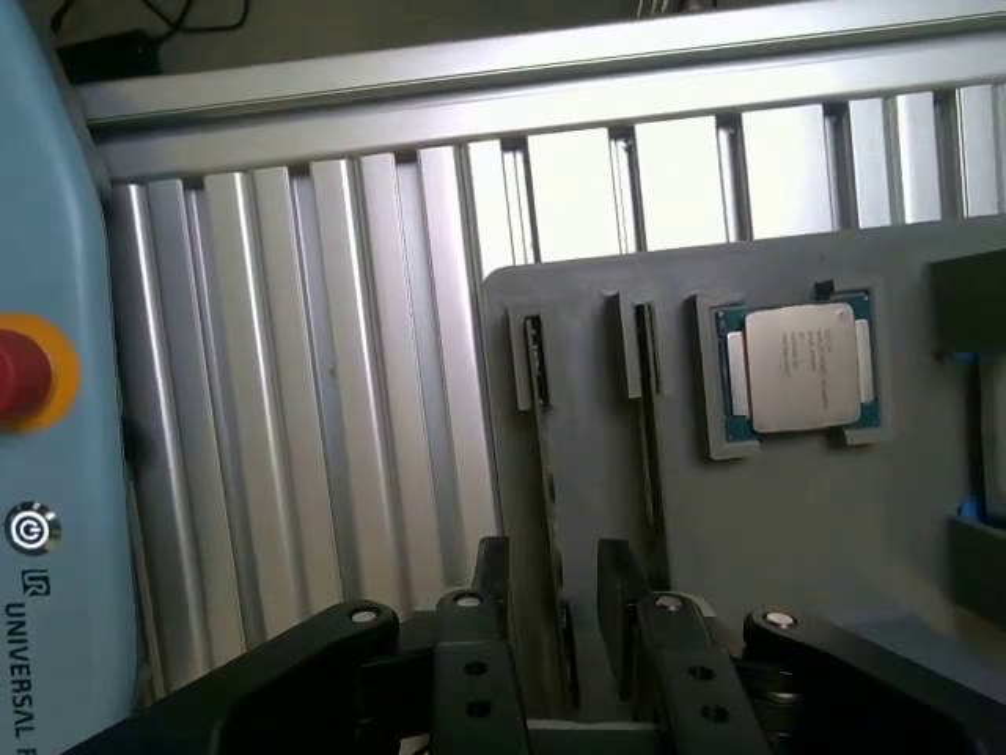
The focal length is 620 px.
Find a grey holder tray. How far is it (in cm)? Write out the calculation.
Location: (819, 526)
Opposite edges: (501, 486), (967, 457)
Span in pixels = sqrt((967 - 501)^2 + (486 - 457)^2) = 467 px
Real span: about 17.2 cm
Distance from the camera = focal length * real span / span in pixels = 620 * 17.2 / 467 = 22.8 cm
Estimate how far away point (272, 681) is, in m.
0.084
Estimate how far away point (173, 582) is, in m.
0.238
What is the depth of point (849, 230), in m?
0.224
